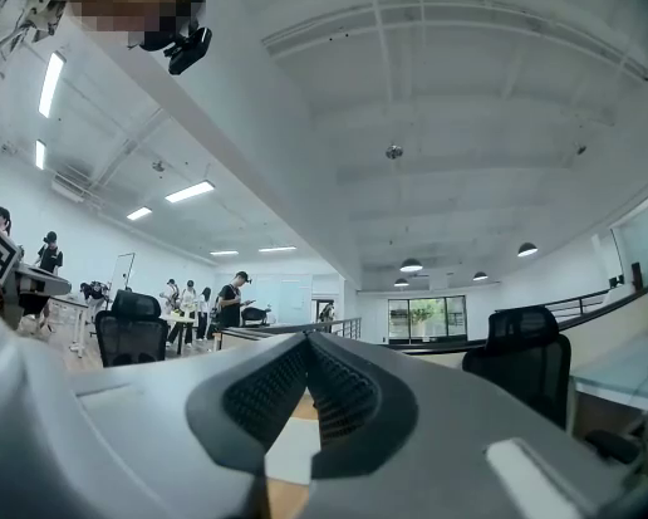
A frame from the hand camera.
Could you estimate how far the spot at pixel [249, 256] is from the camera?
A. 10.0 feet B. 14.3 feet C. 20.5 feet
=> C. 20.5 feet
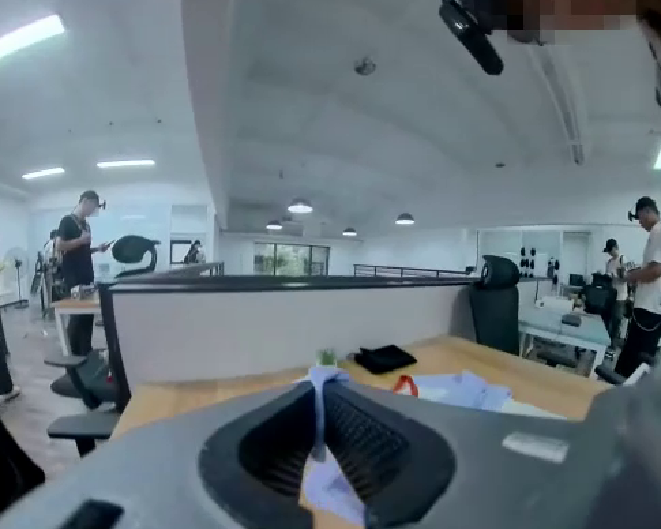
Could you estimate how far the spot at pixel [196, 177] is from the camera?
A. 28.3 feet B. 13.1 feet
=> B. 13.1 feet
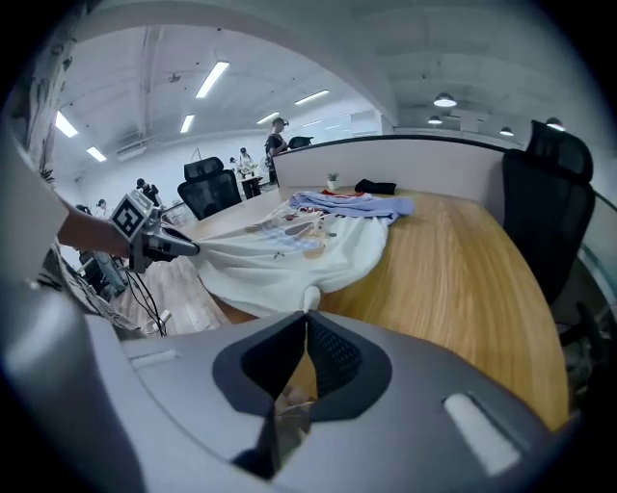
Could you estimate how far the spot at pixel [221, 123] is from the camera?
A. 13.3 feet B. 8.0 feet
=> A. 13.3 feet
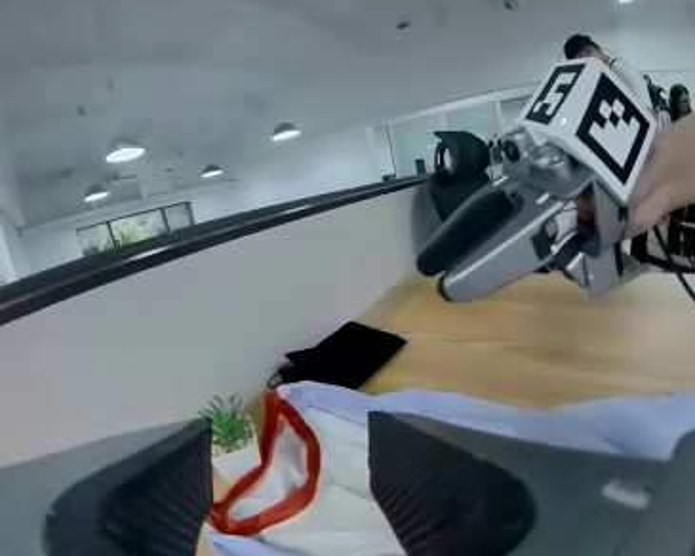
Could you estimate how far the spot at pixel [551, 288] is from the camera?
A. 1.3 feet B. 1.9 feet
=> B. 1.9 feet
